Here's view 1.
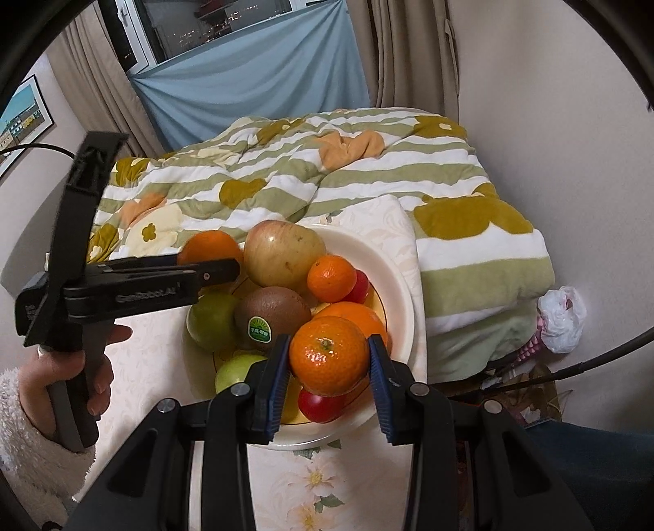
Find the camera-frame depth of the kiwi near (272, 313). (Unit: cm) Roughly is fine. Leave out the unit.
17
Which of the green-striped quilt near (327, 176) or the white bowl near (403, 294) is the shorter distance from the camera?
white bowl
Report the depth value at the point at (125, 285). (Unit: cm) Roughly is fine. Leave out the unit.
9
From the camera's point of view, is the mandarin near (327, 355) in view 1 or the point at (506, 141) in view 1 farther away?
point at (506, 141) in view 1
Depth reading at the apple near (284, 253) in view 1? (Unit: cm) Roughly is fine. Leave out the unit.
18
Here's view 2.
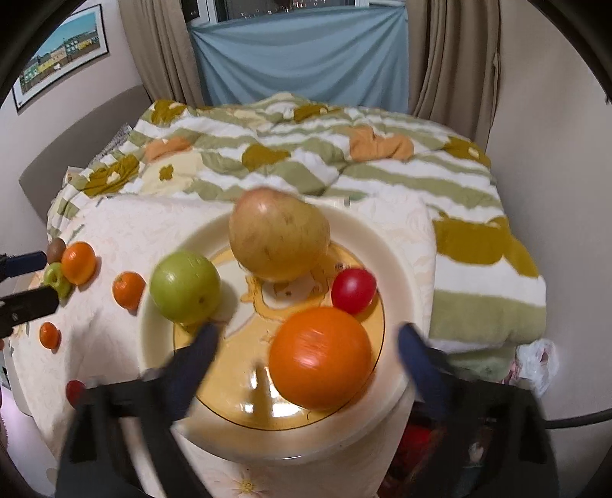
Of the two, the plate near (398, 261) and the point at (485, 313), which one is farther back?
point at (485, 313)
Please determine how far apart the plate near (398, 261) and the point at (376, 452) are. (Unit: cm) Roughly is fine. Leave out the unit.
13
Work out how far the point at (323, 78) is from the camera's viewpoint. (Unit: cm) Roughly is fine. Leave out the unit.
104
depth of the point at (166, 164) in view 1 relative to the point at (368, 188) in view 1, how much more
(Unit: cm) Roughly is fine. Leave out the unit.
20
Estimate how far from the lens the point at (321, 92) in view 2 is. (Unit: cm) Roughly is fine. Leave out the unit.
111
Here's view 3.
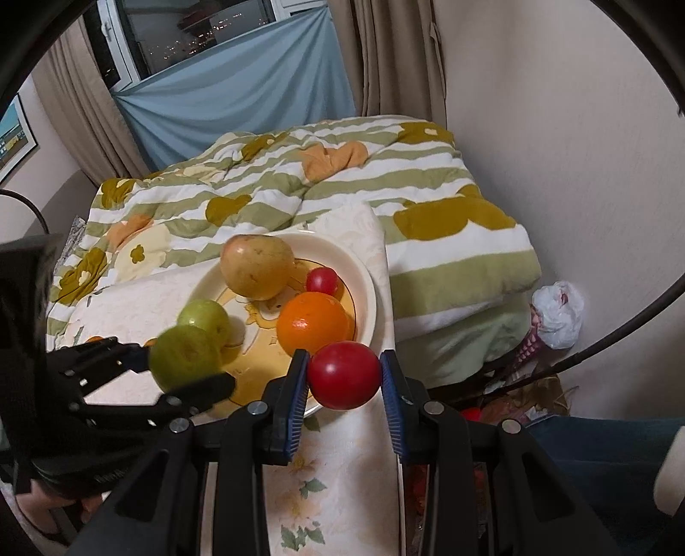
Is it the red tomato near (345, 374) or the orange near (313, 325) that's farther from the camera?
orange
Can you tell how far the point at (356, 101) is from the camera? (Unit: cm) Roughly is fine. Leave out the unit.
106
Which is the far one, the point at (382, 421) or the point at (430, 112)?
point at (430, 112)
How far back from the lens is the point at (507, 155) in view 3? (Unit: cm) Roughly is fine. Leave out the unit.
62
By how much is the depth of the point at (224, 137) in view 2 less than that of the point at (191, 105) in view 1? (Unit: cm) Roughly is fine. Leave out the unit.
31
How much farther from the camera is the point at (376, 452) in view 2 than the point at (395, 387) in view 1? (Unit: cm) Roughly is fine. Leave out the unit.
2
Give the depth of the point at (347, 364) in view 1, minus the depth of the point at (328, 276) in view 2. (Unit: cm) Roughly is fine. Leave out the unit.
-8
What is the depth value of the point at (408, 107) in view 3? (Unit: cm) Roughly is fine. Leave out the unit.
105
